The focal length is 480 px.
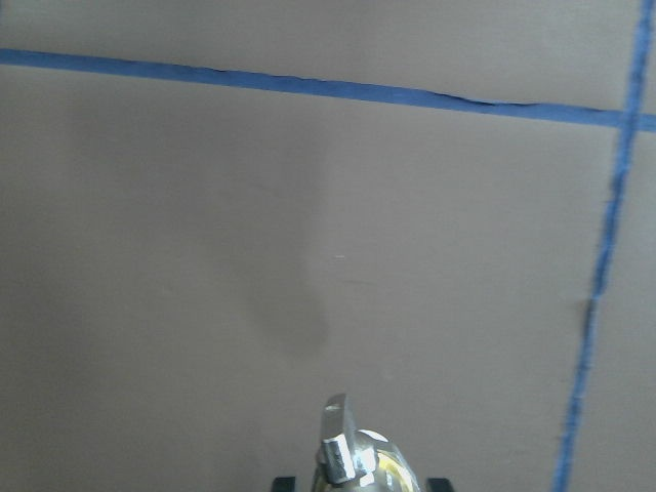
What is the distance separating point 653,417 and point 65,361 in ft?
1.20

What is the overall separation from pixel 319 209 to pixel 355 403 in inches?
4.78

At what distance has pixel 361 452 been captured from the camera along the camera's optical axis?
178 millimetres

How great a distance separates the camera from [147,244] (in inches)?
11.77

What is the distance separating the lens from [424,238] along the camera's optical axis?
0.29 m

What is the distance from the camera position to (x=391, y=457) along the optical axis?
19.4 centimetres

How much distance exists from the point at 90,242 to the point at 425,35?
242 millimetres

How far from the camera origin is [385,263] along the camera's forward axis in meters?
0.29

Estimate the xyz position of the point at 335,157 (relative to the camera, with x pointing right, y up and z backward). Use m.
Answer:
(0.004, 0.055, -0.288)

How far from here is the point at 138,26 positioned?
0.959 ft

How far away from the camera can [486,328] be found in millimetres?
287

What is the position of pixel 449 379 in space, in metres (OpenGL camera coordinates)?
(0.074, -0.080, -0.290)

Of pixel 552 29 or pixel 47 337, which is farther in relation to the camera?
pixel 47 337

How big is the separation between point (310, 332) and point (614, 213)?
0.635 ft

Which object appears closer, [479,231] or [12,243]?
[479,231]

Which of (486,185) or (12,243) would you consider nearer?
(486,185)

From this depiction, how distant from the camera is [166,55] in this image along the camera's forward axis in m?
0.29

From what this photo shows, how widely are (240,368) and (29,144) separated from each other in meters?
0.20

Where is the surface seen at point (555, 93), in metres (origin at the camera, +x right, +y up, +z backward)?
(0.132, 0.091, -0.278)

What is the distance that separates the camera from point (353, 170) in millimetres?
288

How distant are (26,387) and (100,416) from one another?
0.172ft
